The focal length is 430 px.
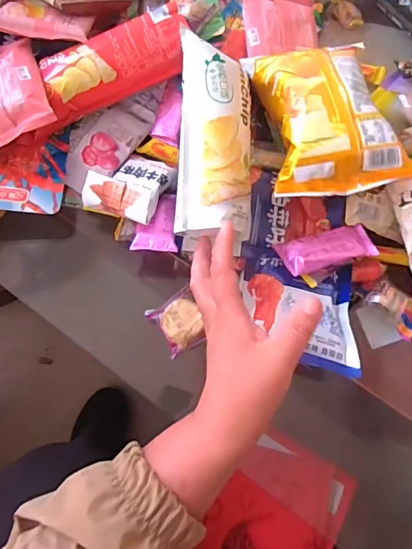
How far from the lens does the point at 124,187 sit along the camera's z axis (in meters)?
0.419

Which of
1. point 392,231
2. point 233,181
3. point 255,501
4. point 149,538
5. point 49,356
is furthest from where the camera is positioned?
point 49,356

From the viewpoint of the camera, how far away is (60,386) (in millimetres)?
922

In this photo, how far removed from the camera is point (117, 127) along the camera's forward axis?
49.2 cm

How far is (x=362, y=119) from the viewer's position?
1.296 feet

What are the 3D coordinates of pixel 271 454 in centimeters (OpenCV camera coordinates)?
(10.2, 27.2, 73.8)

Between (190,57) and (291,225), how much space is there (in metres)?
0.204

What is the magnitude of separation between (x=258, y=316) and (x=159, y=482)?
166 mm

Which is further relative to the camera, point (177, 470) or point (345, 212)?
point (345, 212)

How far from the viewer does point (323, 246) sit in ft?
1.450

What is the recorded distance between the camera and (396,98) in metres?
0.538

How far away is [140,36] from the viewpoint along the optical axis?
0.424 m

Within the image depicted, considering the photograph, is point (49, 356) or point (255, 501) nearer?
point (255, 501)

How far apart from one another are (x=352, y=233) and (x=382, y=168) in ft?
0.252

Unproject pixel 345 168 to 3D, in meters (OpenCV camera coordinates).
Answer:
(0.133, -0.104, 0.406)

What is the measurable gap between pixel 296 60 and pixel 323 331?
274 mm

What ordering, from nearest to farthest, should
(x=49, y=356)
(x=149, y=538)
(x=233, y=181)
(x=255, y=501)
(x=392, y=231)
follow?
(x=149, y=538), (x=233, y=181), (x=392, y=231), (x=255, y=501), (x=49, y=356)

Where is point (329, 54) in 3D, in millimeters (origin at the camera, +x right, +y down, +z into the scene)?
(129, -230, 423)

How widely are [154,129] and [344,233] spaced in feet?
0.796

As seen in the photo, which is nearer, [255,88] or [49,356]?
[255,88]

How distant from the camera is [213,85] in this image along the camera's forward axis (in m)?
0.399

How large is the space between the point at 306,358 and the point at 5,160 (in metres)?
0.364

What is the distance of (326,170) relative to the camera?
0.403 metres
